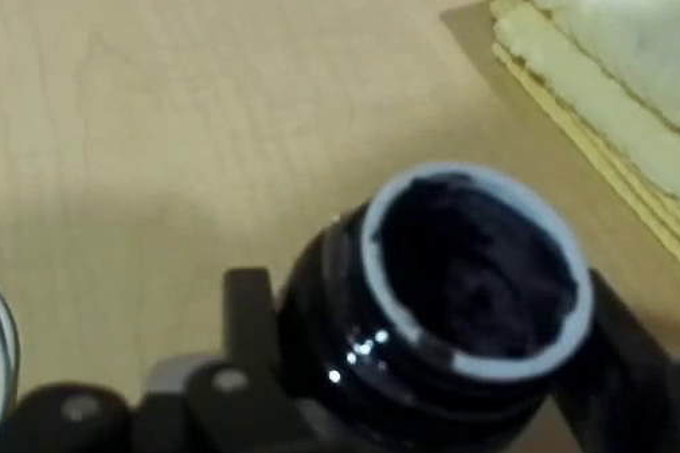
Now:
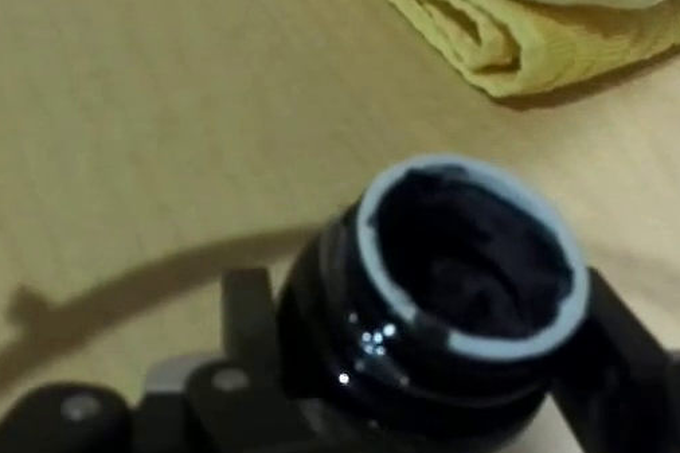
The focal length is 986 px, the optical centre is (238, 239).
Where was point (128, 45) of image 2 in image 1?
hidden
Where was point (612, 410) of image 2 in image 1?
on the gripper
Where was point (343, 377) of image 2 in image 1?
moved
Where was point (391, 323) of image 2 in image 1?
moved
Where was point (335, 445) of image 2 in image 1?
on the gripper
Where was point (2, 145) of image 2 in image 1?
hidden
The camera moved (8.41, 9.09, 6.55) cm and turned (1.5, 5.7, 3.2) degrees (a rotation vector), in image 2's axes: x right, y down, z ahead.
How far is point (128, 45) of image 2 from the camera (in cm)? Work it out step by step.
Match in image 1: hidden, so can't triangulate
Depth by eye: about 28.0 cm
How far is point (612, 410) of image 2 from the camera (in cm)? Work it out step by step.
Match in image 1: it moves with the camera, so can't triangulate
Depth by eye: about 14.2 cm
